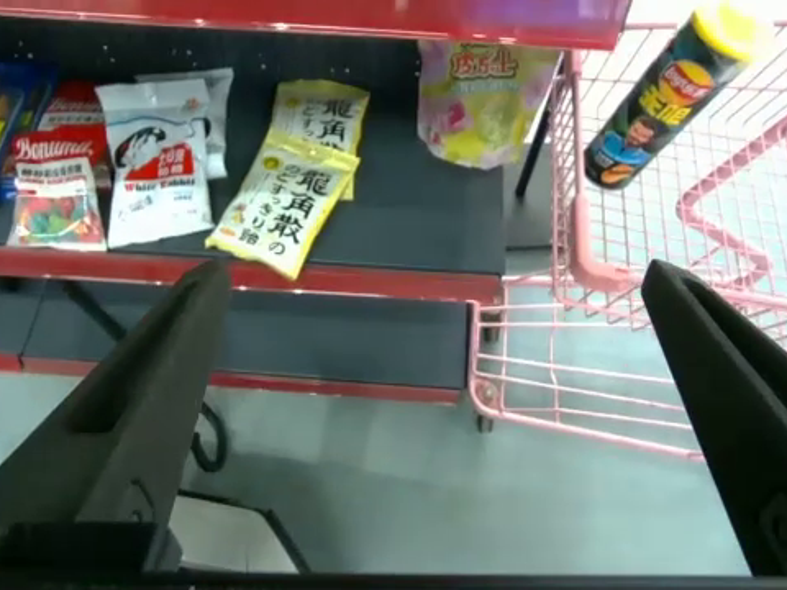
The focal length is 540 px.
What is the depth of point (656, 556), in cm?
102.5
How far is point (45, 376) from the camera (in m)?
1.139
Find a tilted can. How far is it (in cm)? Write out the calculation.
Location: (658, 99)
Edge pixels: (646, 72), (691, 119)
Size in pixels = sqrt((691 - 646)^2 + (119 - 72)^2) = 65 px
Actual size: about 6.2 cm
Distance from the camera = focal length * actual size / size in pixels = 540 * 6.2 / 65 = 51.5 cm
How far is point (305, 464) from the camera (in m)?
1.081
